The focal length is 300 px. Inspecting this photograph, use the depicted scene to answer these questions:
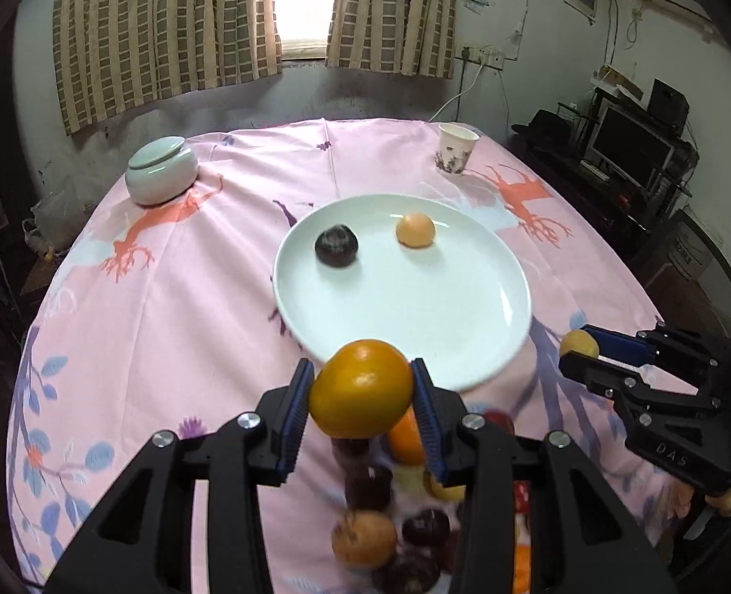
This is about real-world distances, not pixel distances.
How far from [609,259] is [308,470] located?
508mm

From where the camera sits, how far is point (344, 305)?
0.918ft

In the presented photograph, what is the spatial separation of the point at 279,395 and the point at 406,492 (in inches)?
5.90

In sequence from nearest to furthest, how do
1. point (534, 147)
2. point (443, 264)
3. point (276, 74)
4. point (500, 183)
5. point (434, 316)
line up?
point (434, 316), point (443, 264), point (500, 183), point (276, 74), point (534, 147)

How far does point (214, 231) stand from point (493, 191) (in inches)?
17.15

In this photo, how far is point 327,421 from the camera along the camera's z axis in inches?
3.93

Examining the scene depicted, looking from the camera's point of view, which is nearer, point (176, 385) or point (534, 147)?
point (176, 385)

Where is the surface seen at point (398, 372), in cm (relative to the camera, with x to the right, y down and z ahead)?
(1.2, 2.7, 10.5)

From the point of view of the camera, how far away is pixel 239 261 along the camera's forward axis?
306 millimetres

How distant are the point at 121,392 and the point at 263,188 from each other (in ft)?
1.112

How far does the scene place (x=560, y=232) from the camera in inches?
15.30

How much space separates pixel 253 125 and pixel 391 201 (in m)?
0.918

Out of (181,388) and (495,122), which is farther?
(495,122)

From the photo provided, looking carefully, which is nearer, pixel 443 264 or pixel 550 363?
pixel 550 363

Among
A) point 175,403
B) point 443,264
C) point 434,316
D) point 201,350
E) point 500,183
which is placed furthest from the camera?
point 500,183

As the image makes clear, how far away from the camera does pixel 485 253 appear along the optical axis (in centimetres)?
32.8

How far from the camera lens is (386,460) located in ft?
0.639

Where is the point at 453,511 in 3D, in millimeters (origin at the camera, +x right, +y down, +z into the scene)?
(65, 158, 168)

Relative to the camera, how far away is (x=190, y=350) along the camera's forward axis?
0.236 m

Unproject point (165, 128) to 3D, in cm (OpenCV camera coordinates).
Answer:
(-77.7, -65.0, 81.4)

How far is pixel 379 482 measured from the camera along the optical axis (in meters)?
0.166

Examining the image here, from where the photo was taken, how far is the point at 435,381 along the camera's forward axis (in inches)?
8.97

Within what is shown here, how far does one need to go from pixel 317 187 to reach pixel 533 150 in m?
1.151
